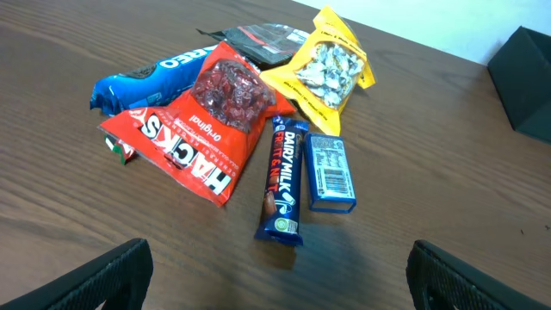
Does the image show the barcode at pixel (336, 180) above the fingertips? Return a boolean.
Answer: True.
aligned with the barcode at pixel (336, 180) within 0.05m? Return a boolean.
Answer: False
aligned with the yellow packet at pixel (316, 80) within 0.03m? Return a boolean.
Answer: False
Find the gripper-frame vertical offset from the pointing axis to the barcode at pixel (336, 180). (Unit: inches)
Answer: Down: 2.3in.
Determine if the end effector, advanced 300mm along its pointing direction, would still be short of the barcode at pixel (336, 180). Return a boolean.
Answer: False
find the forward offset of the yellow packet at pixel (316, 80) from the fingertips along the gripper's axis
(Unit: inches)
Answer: Approx. 9.6in.
